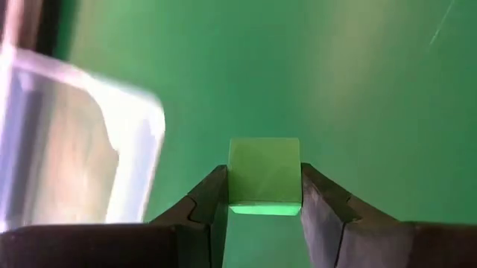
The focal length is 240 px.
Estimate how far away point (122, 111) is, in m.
0.207
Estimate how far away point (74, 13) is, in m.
0.209
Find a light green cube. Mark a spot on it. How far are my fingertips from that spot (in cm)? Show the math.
Where the fingertips would meet: at (262, 178), depth ≈ 11.0 cm
Light green cube: at (264, 157), depth ≈ 9.8 cm
Forward = object depth - fingertip depth = 9.8 - 11.0 = -1.2 cm
Right of the fingertips ≈ 0.0 cm
Down from the fingertips ≈ -1.0 cm
Distance = sqrt(forward^2 + right^2 + down^2) = sqrt((-1.2)^2 + 0.0^2 + (-1.0)^2) = 1.6 cm
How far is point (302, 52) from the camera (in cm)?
17.7
